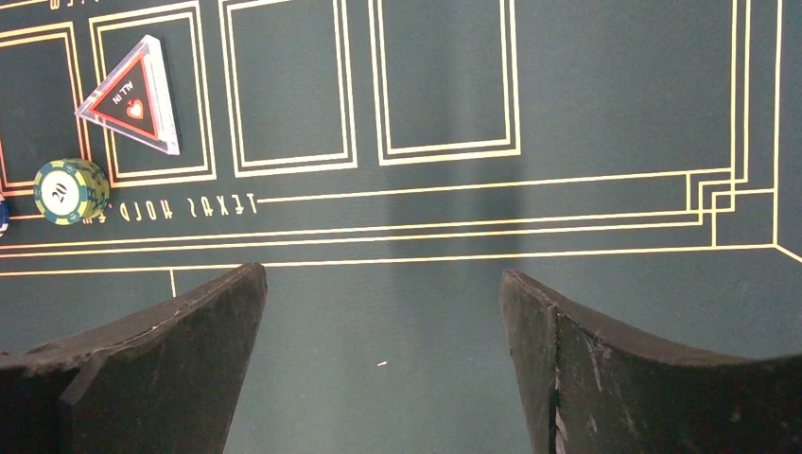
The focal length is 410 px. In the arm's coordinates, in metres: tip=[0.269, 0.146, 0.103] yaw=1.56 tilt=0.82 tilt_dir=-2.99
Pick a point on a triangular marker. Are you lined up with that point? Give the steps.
Triangular marker: pixel (129, 104)
Going straight down, the gripper lands at: (413, 244)
Error right in the picture ≈ -0.175 m
Error up in the picture ≈ 0.086 m
Picture right, in the arm's axes = (cos(yaw), sin(yaw)) = (cos(1.56), sin(1.56)) = (0.011, 1.000)
Picture up, in the arm's axes = (-sin(yaw), cos(yaw)) = (-1.000, 0.011)
Move = error right × picture right + error up × picture up = -0.175 × (0.011, 1.000) + 0.086 × (-1.000, 0.011) = (-0.088, -0.174) m
New position = tip + move = (0.269, 0.146) + (-0.088, -0.174) = (0.181, -0.028) m
Length of the move = √((-0.088)² + (-0.174)²) = 0.195 m
Lined up (within 0.02 m)? 0.195 ≥ 0.02, so no
